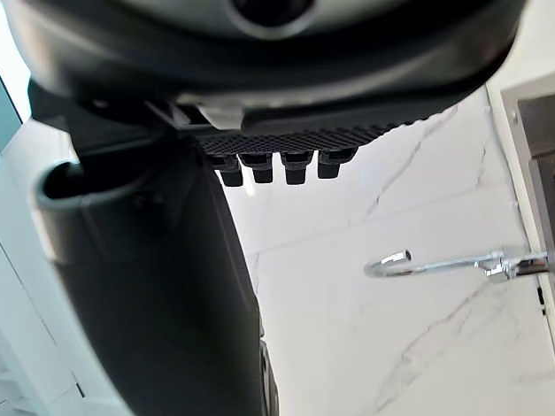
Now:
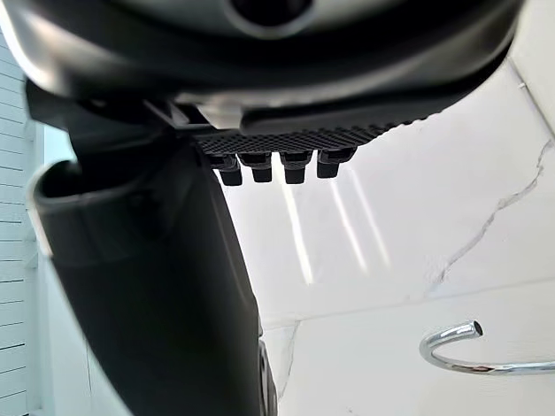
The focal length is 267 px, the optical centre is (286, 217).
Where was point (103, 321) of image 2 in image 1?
on the gripper
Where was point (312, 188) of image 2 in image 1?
hidden
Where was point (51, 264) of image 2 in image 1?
on the gripper
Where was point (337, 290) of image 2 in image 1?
[290, 223]
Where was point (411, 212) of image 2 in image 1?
hidden
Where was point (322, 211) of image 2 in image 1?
hidden
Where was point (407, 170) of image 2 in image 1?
hidden
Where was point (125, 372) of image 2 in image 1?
on the gripper
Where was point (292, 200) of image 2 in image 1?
hidden
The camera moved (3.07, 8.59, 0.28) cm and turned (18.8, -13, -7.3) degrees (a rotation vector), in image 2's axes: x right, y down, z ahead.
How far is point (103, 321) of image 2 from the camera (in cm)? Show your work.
Match in image 1: it moves with the camera, so can't triangulate
Depth ≈ 4.8 cm
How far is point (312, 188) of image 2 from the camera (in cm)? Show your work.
Match in image 1: hidden, so can't triangulate
Depth ≈ 79.5 cm
